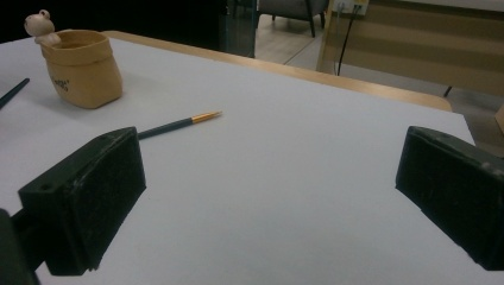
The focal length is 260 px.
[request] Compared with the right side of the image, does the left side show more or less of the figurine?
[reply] more
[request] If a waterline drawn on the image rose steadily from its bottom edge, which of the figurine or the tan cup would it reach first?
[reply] the tan cup
